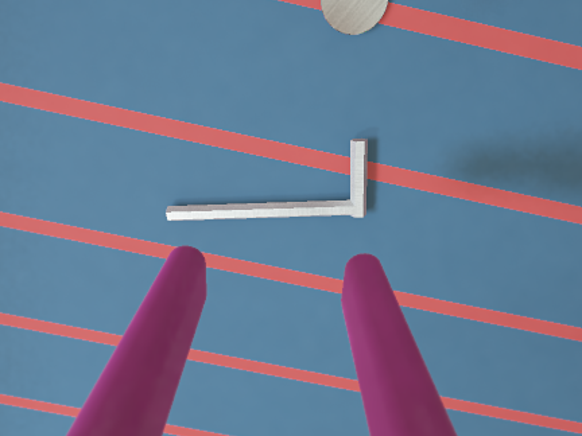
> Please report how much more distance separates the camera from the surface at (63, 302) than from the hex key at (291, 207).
~30 mm.
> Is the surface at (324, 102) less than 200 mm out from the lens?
Yes.
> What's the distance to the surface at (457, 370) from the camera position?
~197 mm.
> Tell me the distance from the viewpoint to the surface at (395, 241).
~171 mm.
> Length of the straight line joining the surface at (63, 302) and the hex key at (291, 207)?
~121 mm.
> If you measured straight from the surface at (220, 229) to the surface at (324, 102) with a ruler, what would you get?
~68 mm.
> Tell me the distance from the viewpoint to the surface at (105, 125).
~158 mm.
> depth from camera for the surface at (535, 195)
~160 mm.
